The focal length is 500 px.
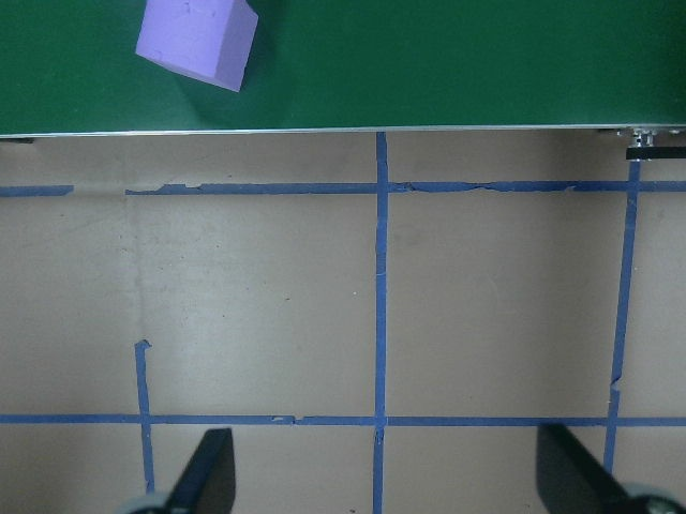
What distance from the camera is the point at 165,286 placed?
49.8 centimetres

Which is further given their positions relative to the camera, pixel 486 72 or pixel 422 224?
pixel 422 224

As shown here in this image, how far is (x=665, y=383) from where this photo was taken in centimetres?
50.3

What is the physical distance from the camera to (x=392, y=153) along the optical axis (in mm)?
473

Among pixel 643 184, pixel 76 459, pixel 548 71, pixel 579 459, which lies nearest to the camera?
pixel 579 459

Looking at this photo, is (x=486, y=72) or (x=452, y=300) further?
(x=452, y=300)

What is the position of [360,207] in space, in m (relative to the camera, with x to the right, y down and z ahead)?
(0.013, -0.048, 0.481)

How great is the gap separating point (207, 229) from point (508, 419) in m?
0.363

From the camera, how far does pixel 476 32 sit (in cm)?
38.5

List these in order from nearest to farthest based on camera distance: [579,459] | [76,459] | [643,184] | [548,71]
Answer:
[579,459], [548,71], [643,184], [76,459]

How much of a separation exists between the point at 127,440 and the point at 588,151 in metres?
0.552

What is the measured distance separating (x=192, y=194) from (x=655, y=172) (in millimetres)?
445

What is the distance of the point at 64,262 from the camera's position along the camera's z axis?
0.497 meters

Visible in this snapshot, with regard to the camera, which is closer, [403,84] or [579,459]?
[579,459]

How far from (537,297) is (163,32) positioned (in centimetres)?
40.0

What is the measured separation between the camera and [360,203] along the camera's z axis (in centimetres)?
48.1

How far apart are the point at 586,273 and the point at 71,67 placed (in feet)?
1.623

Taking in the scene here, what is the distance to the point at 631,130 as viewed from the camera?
43.1cm

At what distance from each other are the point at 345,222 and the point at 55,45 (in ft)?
0.927

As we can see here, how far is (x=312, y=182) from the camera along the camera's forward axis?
1.570ft

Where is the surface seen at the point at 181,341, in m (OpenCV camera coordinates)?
(-0.169, 0.087, 0.507)

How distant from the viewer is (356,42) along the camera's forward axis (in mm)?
387

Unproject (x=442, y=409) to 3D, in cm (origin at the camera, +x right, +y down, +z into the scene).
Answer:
(9.8, 15.9, 51.2)
